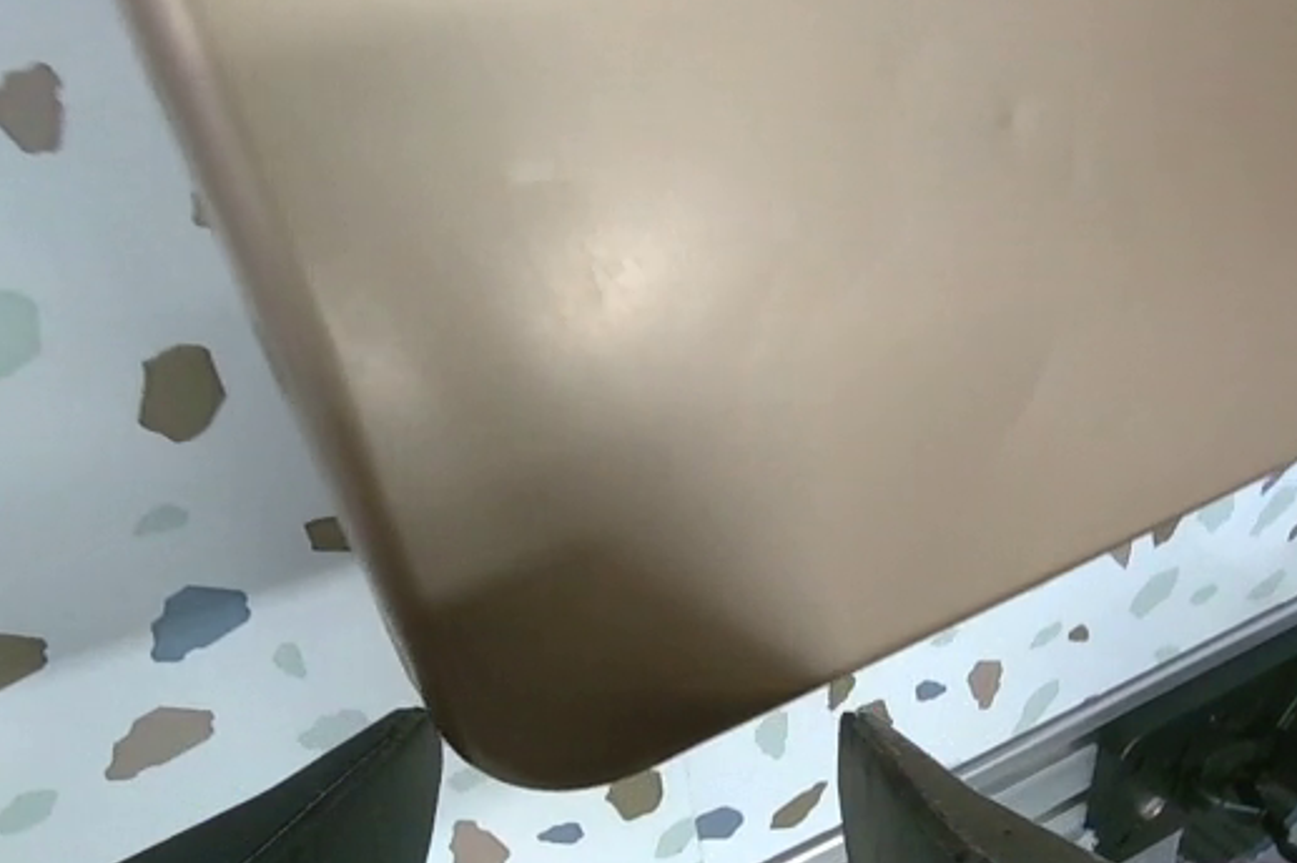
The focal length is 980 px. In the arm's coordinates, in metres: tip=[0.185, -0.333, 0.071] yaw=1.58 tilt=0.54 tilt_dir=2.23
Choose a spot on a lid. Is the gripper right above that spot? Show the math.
Lid: pixel (736, 317)
Going straight down, the gripper lands at: (634, 731)
Gap right in the picture: about 0.008 m
Gap up in the picture: about 0.066 m
Picture right, in the arm's axes = (cos(yaw), sin(yaw)) = (cos(1.58), sin(1.58)) = (-0.009, 1.000)
Picture up, in the arm's axes = (-sin(yaw), cos(yaw)) = (-1.000, -0.009)
Move = gap right * picture right + gap up * picture up = 0.008 * (-0.009, 1.000) + 0.066 * (-1.000, -0.009) = (-0.066, 0.007) m
New position = tip + move = (0.185, -0.333) + (-0.066, 0.007) = (0.119, -0.326) m
Distance to move = sqrt((-0.066)^2 + 0.007^2) = 0.066 m
Lined up (within 0.02 m)? 0.066 >= 0.02, so no
